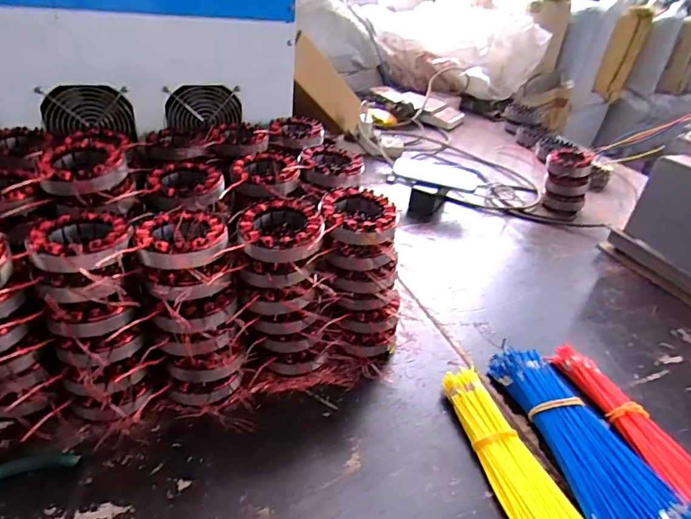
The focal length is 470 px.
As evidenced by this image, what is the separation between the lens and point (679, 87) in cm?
220.5

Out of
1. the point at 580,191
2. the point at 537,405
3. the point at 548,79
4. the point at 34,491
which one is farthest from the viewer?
the point at 548,79

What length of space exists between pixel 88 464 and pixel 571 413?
19.23 inches

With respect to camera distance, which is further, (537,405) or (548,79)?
(548,79)

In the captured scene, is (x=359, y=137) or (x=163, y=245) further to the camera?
(x=359, y=137)

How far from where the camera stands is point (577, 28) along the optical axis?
1.877 m

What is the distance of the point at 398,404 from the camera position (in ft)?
1.759

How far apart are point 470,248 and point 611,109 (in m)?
1.662

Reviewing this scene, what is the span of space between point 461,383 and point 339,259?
20.0 centimetres

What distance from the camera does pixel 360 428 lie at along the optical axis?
50.2cm

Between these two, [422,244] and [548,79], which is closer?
[422,244]

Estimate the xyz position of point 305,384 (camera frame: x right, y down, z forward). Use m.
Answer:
(-0.046, 0.145, 0.543)

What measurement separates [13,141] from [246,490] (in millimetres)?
538

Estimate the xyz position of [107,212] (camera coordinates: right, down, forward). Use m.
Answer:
(-0.242, -0.048, 0.473)

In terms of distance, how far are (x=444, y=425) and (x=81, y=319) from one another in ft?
1.267

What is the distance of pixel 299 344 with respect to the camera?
534mm

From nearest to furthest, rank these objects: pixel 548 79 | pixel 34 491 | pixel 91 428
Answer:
pixel 34 491 < pixel 91 428 < pixel 548 79

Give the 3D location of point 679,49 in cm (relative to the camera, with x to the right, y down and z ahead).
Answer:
(149.7, -93.9, 209.1)

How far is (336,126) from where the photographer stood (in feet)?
3.786

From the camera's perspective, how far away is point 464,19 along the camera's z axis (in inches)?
71.00

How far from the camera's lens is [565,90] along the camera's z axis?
1.770 m

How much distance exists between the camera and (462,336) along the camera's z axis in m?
0.634

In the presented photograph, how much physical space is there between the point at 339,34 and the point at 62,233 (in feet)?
4.545
